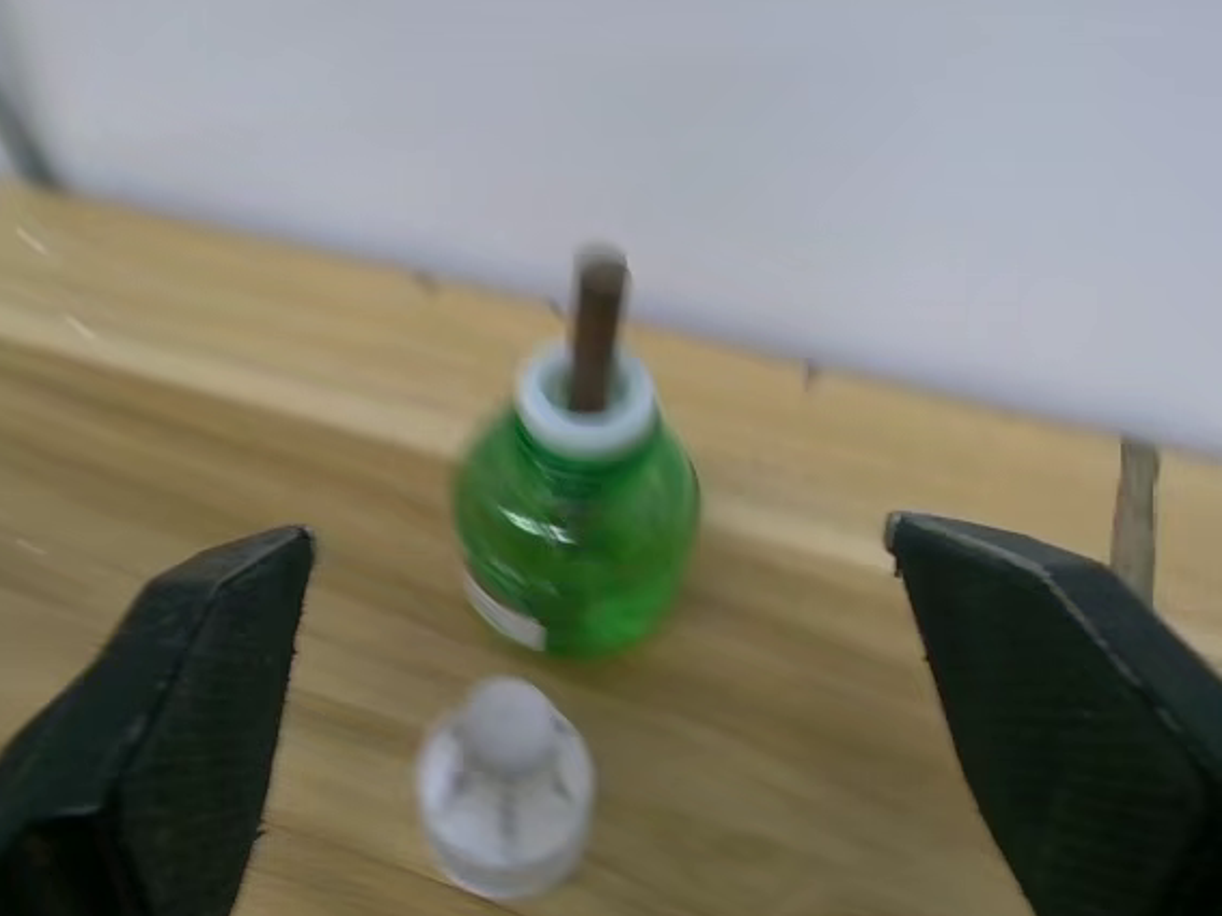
1. Planning a pinch grasp: is the small whitish cap narrower than the 50 mm finger gap? Write 1 for yes and 0 for no.
1
2. Camera distance of the small whitish cap? In mm, please.
Its depth is about 124 mm.
